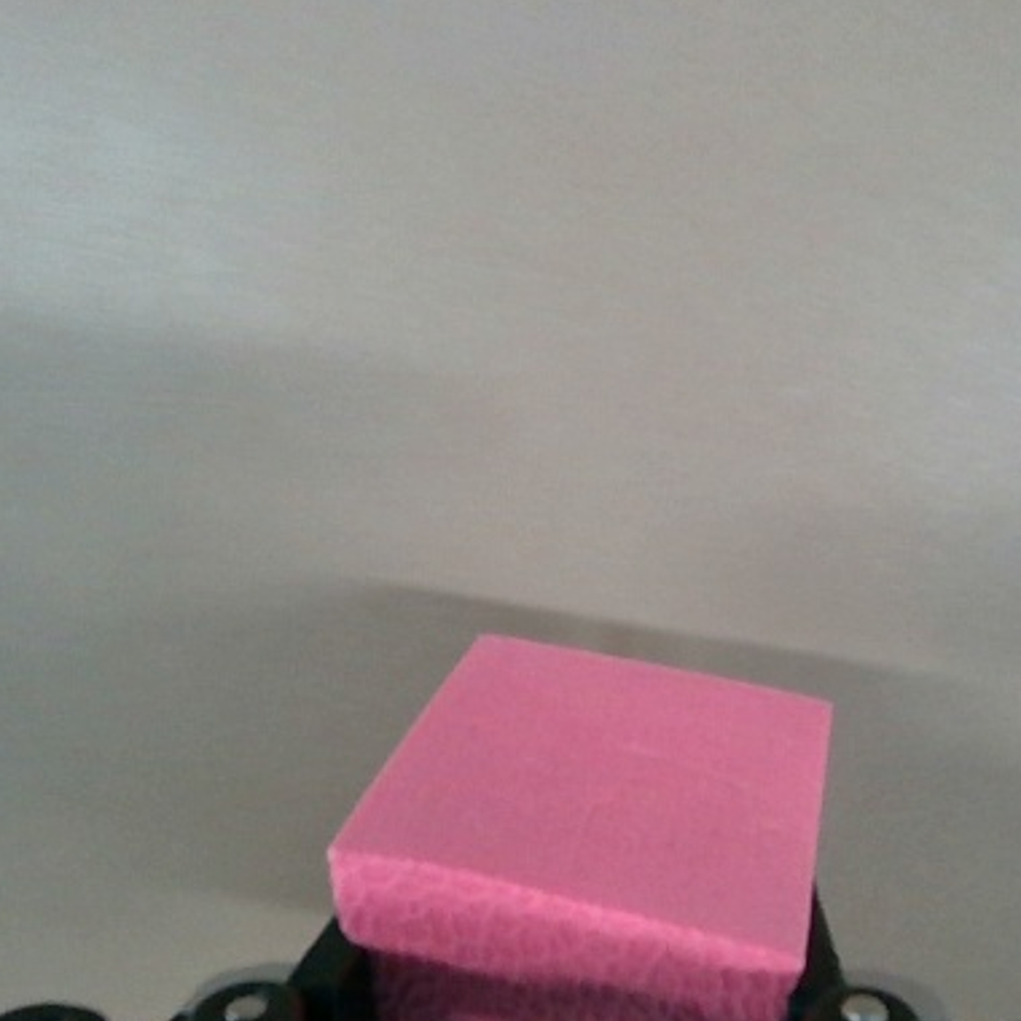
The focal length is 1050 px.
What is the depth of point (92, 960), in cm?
24.1
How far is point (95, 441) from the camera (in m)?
0.223
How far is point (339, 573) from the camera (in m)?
0.228
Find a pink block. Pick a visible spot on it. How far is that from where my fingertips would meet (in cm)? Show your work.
Where the fingertips would meet: at (587, 948), depth: about 16.4 cm
Pink block: at (570, 866), depth: about 13.2 cm
Ahead = object depth - fingertip depth = 13.2 - 16.4 = -3.2 cm
Right of the fingertips: about 0.0 cm
Down from the fingertips: about -2.3 cm
Total distance = sqrt(ahead^2 + right^2 + down^2) = sqrt((-3.2)^2 + 0.0^2 + (-2.3)^2) = 3.9 cm
